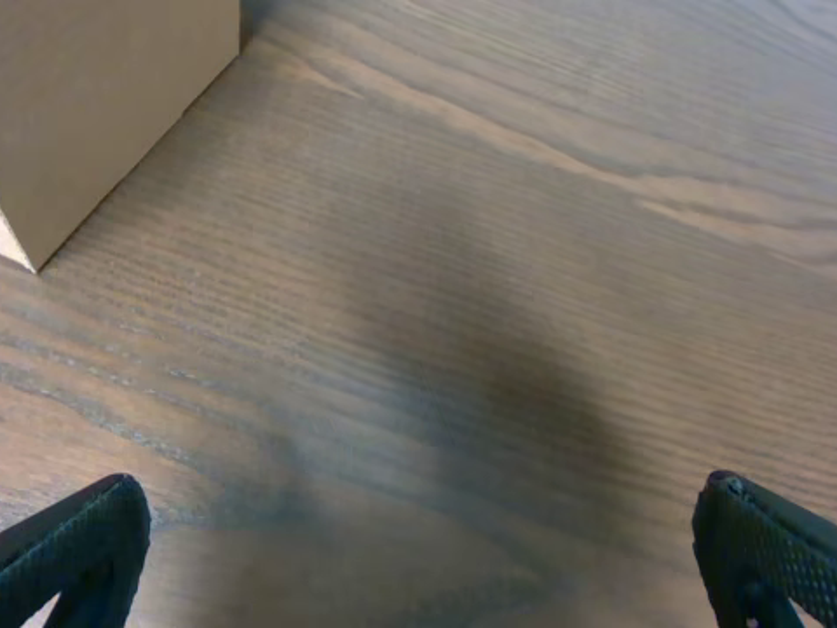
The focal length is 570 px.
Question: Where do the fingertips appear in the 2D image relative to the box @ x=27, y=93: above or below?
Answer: below

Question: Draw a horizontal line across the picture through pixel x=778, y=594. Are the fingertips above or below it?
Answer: above

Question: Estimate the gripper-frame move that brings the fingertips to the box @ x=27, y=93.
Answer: left 10.5 cm; up 6.2 cm; forward 8.9 cm

